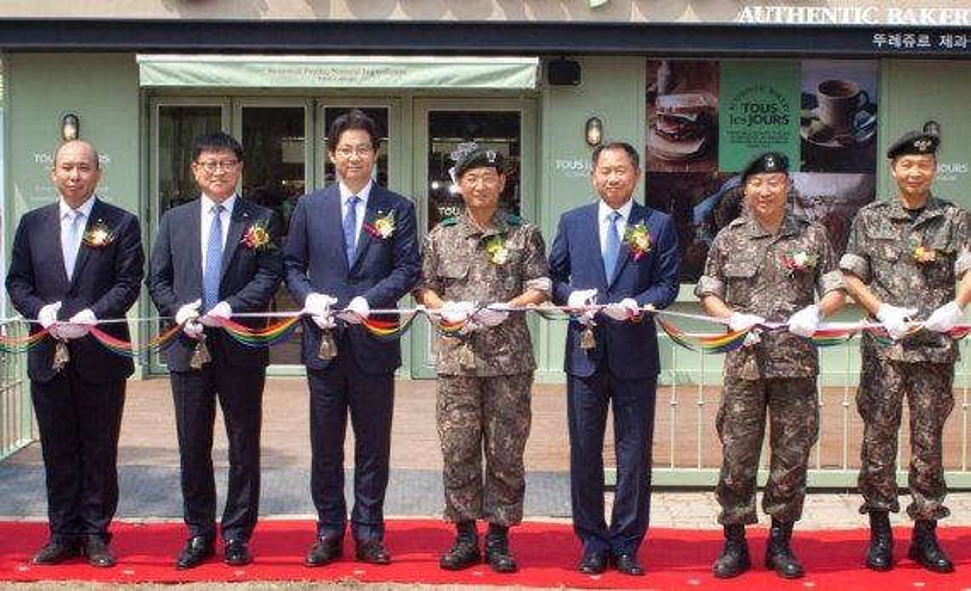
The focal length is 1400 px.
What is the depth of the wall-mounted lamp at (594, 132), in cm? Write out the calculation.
Edge pixels: (593, 116), (593, 148)
Physical span ≈ 28.4 cm
Span in the image = 148 - 116 = 32 px
Depth = focal length · physical span / span in the image = 1400 · 28.4 / 32 = 1242.5 cm
